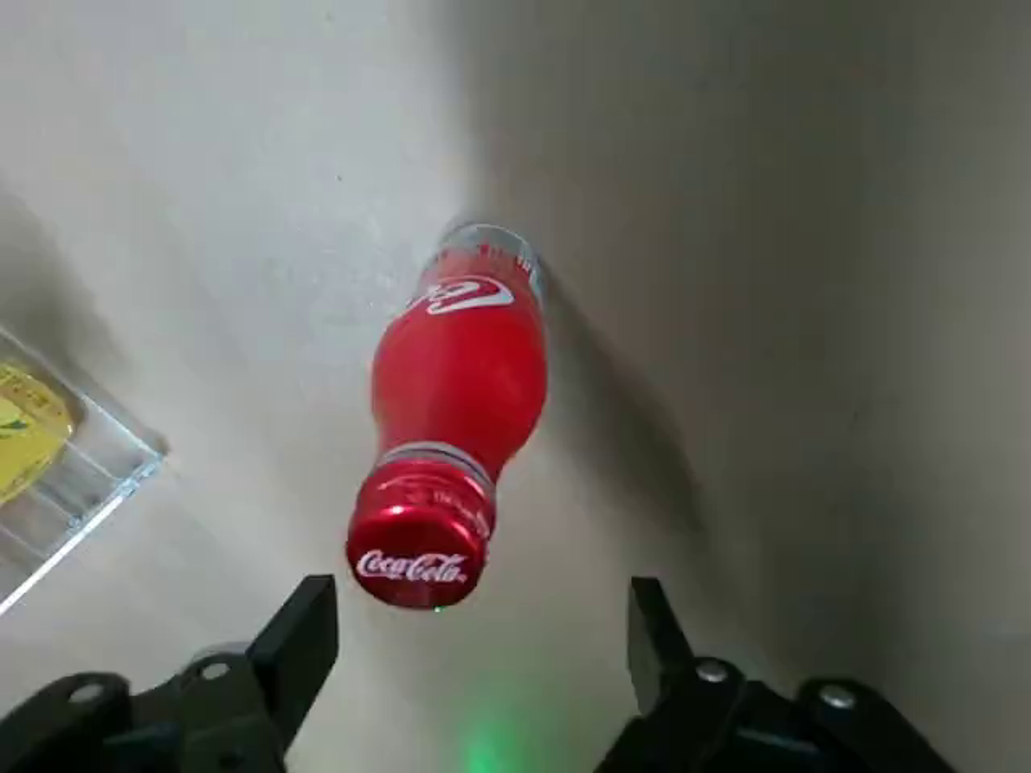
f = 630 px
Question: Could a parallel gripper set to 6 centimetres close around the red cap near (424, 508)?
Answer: Yep.

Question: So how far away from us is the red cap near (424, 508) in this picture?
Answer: Depth: 11.6 centimetres.

